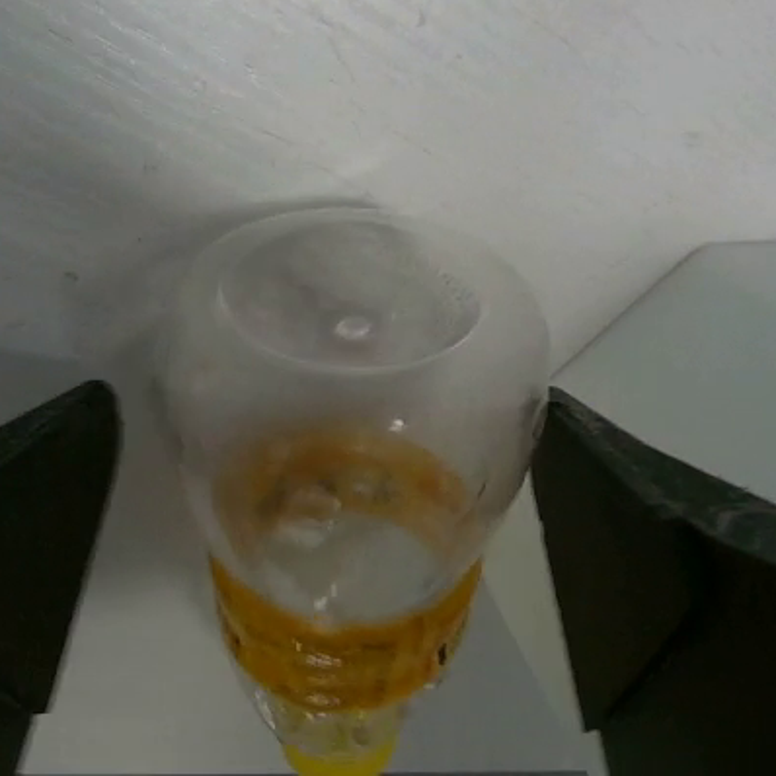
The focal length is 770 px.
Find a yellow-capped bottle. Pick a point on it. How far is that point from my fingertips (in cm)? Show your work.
Where the fingertips would meet: at (318, 401), depth ≈ 14.9 cm
Yellow-capped bottle: at (357, 351), depth ≈ 15.5 cm
Forward = object depth − fingertip depth = 15.5 − 14.9 = 0.6 cm
Right of the fingertips ≈ 0.8 cm
Down from the fingertips ≈ -0.9 cm
Distance = √(forward² + right² + down²) = √(0.6² + 0.8² + (-0.9)²) = 1.3 cm
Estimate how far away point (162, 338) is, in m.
0.154
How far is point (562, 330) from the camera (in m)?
0.195
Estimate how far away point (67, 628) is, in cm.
12.5
